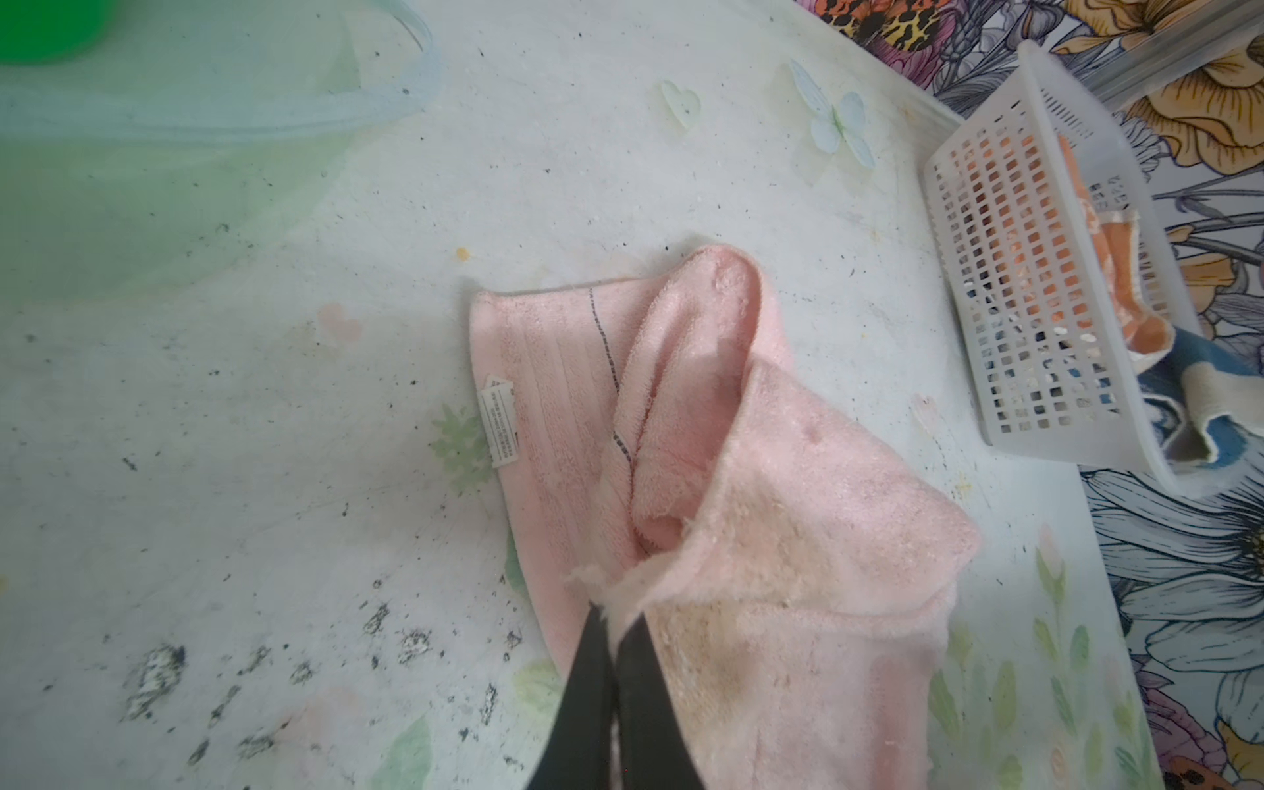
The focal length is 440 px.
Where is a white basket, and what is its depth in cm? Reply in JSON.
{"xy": [1055, 380], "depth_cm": 34.4}
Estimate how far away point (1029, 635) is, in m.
0.363
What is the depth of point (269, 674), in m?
0.143
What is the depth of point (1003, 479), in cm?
39.9
